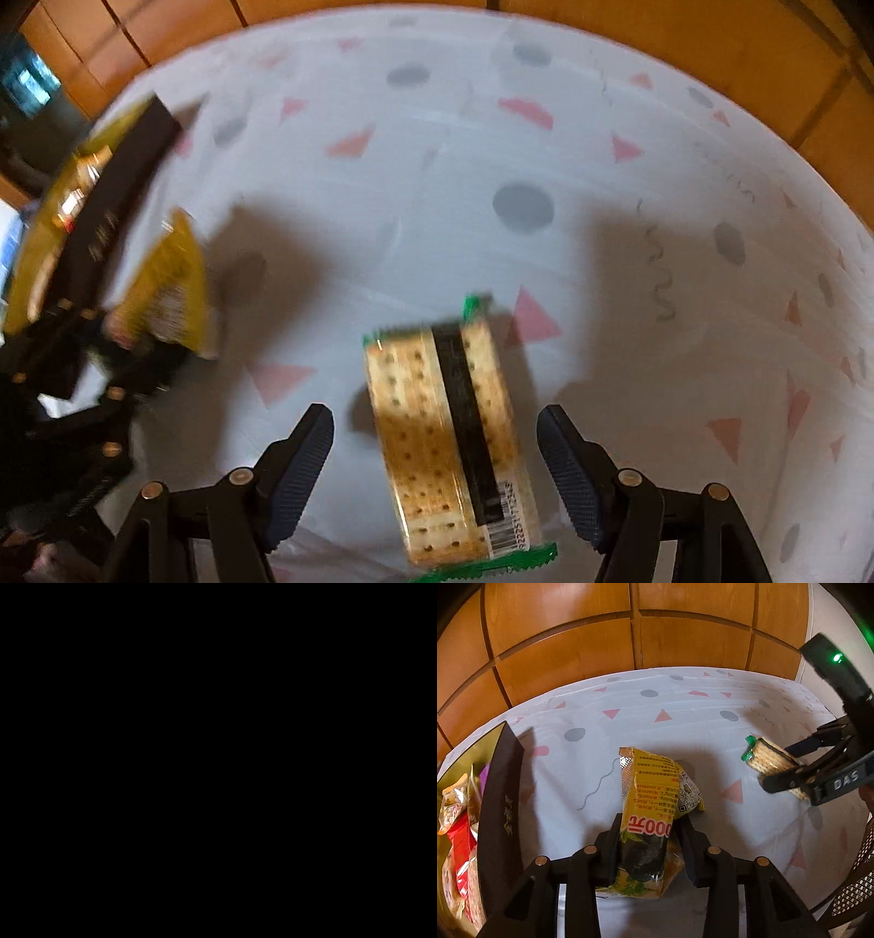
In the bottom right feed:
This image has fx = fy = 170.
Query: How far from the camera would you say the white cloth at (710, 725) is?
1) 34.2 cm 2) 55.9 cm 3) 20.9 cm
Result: 3
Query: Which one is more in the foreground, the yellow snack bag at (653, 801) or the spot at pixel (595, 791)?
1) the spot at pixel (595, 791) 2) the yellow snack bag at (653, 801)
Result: 2
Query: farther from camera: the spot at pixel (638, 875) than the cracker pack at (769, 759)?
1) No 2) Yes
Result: 1
